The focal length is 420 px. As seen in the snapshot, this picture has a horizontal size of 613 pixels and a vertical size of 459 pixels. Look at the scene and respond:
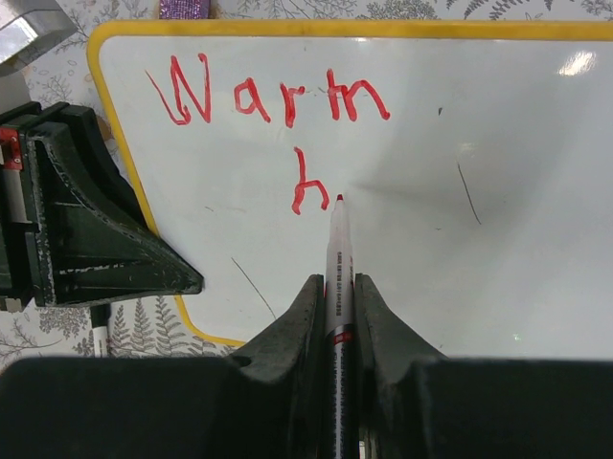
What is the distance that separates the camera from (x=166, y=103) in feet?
0.664

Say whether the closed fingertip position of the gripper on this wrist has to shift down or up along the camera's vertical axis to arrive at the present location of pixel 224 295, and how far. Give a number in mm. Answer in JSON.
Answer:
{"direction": "down", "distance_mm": 23}

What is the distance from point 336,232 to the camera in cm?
15.2

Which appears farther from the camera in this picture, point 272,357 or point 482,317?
point 482,317

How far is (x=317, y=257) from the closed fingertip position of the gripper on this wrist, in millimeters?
85

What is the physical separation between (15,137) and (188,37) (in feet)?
0.308

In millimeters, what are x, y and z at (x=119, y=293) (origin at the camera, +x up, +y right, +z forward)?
(-38, -110, 254)

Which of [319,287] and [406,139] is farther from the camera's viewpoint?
[406,139]

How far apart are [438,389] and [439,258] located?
0.611 ft

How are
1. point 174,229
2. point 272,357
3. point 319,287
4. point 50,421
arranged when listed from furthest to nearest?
point 174,229 → point 319,287 → point 272,357 → point 50,421

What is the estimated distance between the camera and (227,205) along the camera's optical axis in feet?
0.754

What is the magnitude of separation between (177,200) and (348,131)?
0.107 metres

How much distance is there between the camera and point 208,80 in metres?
0.190

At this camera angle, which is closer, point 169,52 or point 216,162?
point 169,52

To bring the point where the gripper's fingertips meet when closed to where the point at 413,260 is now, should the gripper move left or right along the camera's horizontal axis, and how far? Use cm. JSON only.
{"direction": "right", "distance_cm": 4.5}

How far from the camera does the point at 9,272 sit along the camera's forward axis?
8.64 inches

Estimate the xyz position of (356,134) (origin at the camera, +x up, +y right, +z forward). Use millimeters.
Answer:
(43, 23, 185)

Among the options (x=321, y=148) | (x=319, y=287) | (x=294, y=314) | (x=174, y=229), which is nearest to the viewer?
(x=294, y=314)

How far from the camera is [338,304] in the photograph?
0.116 m

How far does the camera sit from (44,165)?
209 mm

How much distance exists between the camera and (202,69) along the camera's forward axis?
0.615 feet

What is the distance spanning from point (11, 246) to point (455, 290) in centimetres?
22.9

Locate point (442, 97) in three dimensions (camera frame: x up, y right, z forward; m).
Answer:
(0.054, 0.056, 0.165)

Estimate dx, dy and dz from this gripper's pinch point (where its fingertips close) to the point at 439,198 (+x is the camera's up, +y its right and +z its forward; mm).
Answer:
(35, 51, 43)

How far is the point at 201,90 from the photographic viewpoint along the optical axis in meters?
0.193

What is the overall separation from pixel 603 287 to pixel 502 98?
112 mm
